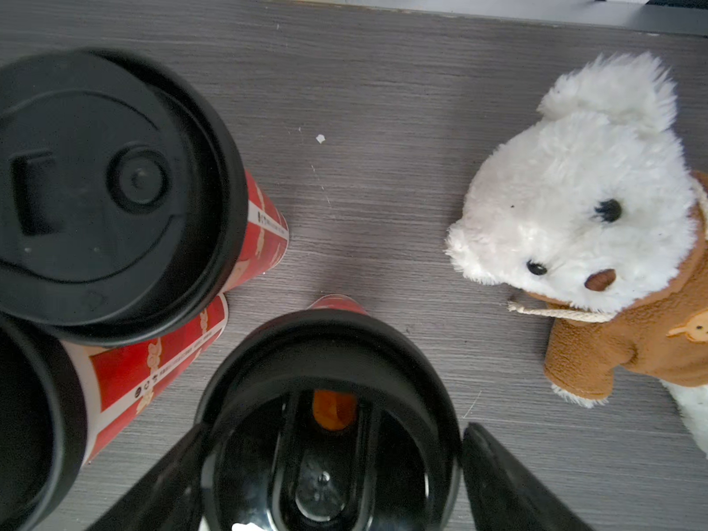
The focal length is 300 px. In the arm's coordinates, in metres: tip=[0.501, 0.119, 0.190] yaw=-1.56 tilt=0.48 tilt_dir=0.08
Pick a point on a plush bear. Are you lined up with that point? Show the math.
Plush bear: at (576, 207)
Going straight down, the gripper lands at: (350, 332)
Error right in the image ≈ 0.127 m
Error up in the image ≈ 0.086 m
Image right, in the arm's axes = (cos(yaw), sin(yaw)) = (cos(-1.56), sin(-1.56)) = (0.011, -1.000)
Image up, in the arm's axes = (-sin(yaw), cos(yaw)) = (1.000, 0.011)
Move = error right × image right + error up × image up = 0.127 × (0.011, -1.000) + 0.086 × (1.000, 0.011) = (0.087, -0.126) m
New position = tip + move = (0.501, 0.119) + (0.087, -0.126) = (0.588, -0.007) m
Distance to move = √(0.087² + (-0.126)²) = 0.153 m
Lined up (within 0.02 m)? 0.153 ≥ 0.02, so no
